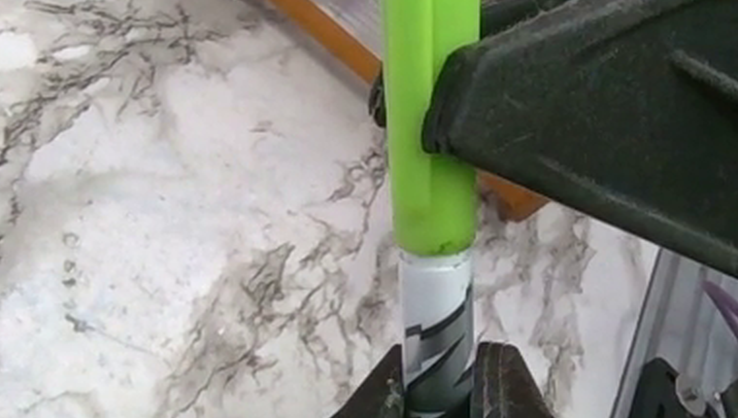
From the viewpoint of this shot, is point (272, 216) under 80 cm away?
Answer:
yes
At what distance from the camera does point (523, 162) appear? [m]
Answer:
Point (523, 162) appears at a camera distance of 0.104 m.
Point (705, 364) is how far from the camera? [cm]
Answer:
Along the camera's viewing axis, point (705, 364) is 56.6 cm out.
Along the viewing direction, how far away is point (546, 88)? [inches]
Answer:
In this image, the depth of point (546, 88) is roughly 4.0 in.
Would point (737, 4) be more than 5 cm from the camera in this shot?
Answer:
yes
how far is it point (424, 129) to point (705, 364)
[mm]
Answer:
Measured point to point, point (424, 129) and point (705, 364) are 533 mm apart.
